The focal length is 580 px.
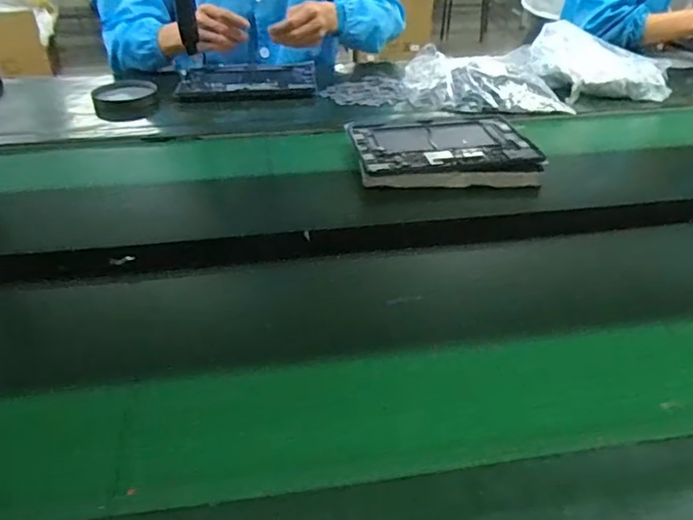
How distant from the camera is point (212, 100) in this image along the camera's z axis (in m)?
1.008

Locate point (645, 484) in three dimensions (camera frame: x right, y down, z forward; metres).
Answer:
(0.213, 0.160, 0.412)

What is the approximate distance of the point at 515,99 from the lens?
96.6 centimetres

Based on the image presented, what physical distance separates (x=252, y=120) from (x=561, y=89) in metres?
0.558

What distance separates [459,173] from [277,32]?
1.433 ft

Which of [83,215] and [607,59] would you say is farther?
[607,59]

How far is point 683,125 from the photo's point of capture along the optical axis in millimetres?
1028

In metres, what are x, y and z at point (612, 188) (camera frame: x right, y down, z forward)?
(0.559, -0.150, 1.213)

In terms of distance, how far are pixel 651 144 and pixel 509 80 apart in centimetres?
28.4

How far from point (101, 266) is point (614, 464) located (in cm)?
52.2

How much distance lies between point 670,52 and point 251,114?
91.7 centimetres

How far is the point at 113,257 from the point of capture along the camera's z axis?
62.2 centimetres

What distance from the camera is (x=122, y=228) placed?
33.49 inches

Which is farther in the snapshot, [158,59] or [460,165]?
[158,59]

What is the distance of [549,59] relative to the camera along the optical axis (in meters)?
1.050

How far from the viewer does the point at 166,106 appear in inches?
39.35

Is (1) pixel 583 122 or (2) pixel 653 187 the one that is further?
(2) pixel 653 187

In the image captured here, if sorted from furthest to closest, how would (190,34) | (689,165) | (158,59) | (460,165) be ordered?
(689,165)
(158,59)
(190,34)
(460,165)

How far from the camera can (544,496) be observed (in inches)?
15.70

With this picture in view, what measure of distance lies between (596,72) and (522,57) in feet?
0.517

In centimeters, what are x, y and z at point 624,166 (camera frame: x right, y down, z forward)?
(58.8, -19.9, 122.5)

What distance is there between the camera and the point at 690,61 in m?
1.201

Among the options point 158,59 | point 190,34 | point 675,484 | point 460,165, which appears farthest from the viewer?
point 158,59
